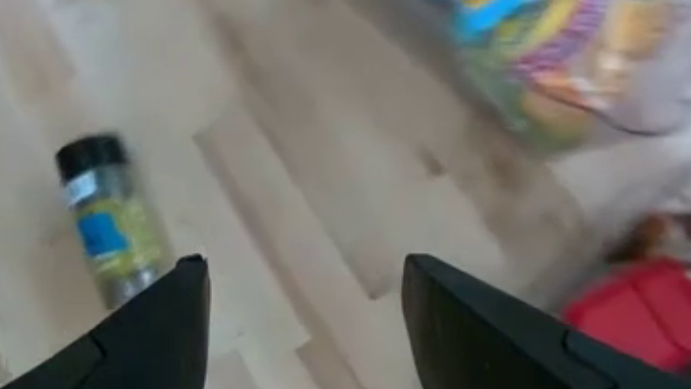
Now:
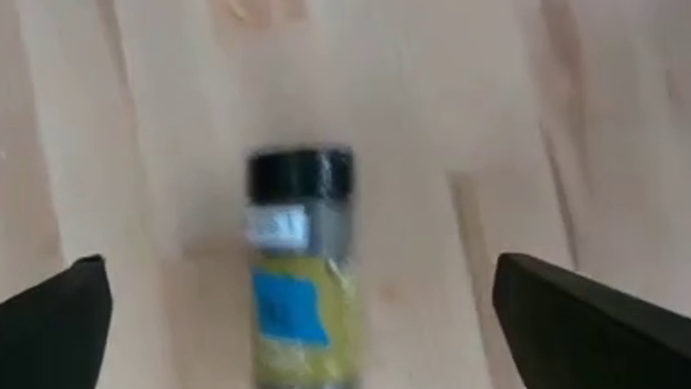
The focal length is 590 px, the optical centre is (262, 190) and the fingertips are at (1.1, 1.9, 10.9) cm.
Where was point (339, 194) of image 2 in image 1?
[114, 160]
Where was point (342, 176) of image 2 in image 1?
[114, 150]
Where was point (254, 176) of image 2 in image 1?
[61, 167]
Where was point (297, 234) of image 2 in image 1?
[92, 188]
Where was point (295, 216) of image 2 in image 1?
[89, 179]
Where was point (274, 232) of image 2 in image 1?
[80, 193]
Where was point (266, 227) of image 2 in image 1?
[76, 192]
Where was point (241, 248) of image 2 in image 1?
[69, 213]
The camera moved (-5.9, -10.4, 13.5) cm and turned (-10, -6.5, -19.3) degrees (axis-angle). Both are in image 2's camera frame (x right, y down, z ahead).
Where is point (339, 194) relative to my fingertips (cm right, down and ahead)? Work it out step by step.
Match in image 1: (114, 160)
Lens distortion: small
Without the rotation = (114, 160) rotated by (10, 6.5, 19.3) degrees = (215, 21)
Disparity in y = 21 - 194 = -173 px
Pixels from centre = 21 - 190 = -169 px
Depth = (focal length * move down - pixels from centre * move ahead) / disparity = (590 * (-10.4) - (-169) * 13.5) / (-173) = (-6136 - (-2281.5)) / (-173) = -3854.5 / (-173) = 22.3 cm
Right of the camera = (x - centre x) * depth / focal length = (339 - 262) * 22.3 / 590 = 2.9 cm
Down from the camera = (y - centre y) * depth / focal length = (194 - 190) * 22.3 / 590 = 0.2 cm
From the fingertips = (right, down, depth) - fingertips = (2.9, 0.2, 22.3) - (1.1, 1.9, 10.9) = (1.8, -1.7, 11.4) cm
Between the fingers? no
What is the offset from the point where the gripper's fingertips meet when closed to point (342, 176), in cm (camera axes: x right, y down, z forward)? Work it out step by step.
Match in image 1: (114, 150)
Lens distortion: small
Without the rotation = (114, 150) rotated by (10, 6.5, 19.3) degrees = (218, 11)
Disparity in y = 11 - 176 = -165 px
Pixels from centre = 11 - 190 = -179 px
Depth = (focal length * move down - pixels from centre * move ahead) / disparity = (590 * (-10.4) - (-179) * 13.5) / (-165) = (-6136 - (-2416.5)) / (-165) = -3719.5 / (-165) = 22.5 cm
Right of the camera = (x - centre x) * depth / focal length = (342 - 262) * 22.5 / 590 = 3.1 cm
Down from the camera = (y - centre y) * depth / focal length = (176 - 190) * 22.5 / 590 = -0.5 cm
From the fingertips = (right, down, depth) - fingertips = (3.1, -0.5, 22.5) - (1.1, 1.9, 10.9) = (2.0, -2.4, 11.6) cm
Between the fingers? no
